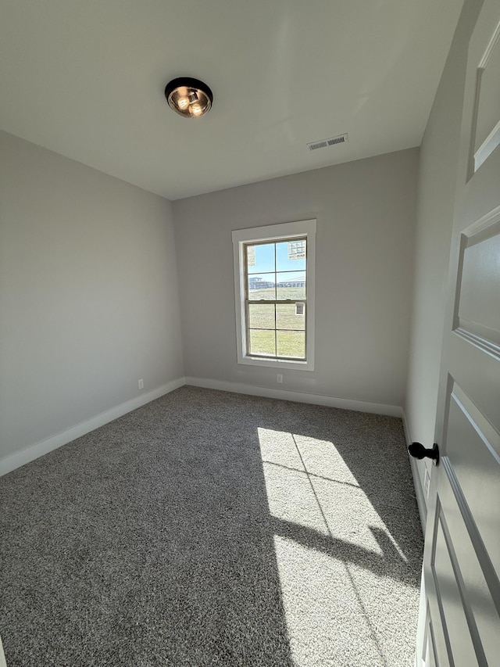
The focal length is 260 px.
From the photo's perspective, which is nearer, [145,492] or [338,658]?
[338,658]

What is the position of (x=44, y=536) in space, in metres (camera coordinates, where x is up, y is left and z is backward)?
(-1.21, 1.22, -1.58)

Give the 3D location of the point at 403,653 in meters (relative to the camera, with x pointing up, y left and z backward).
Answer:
(-1.24, -0.60, -1.03)

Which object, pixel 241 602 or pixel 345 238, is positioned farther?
pixel 345 238

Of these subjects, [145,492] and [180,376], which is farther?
[180,376]

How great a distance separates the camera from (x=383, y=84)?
5.47 ft

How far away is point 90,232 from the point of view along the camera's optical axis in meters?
2.71

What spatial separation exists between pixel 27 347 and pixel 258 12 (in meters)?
2.73

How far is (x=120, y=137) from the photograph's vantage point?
2176 mm

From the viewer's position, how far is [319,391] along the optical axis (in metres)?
3.19

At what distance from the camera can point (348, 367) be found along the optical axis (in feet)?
9.83

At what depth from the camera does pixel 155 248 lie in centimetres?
345

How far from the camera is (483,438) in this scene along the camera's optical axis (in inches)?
20.7

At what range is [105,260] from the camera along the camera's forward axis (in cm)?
287

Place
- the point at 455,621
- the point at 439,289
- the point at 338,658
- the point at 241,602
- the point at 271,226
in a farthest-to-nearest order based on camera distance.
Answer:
the point at 271,226 → the point at 439,289 → the point at 241,602 → the point at 338,658 → the point at 455,621

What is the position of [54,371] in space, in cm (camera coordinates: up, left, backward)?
(-36, 182, -246)

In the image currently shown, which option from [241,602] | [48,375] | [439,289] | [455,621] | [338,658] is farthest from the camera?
[48,375]

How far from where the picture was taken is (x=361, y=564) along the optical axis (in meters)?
1.36

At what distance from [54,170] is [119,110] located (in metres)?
0.99

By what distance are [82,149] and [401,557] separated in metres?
3.74

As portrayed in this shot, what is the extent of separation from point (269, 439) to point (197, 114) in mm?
2660

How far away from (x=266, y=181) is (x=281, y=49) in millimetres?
1656

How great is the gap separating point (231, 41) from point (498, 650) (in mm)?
2294
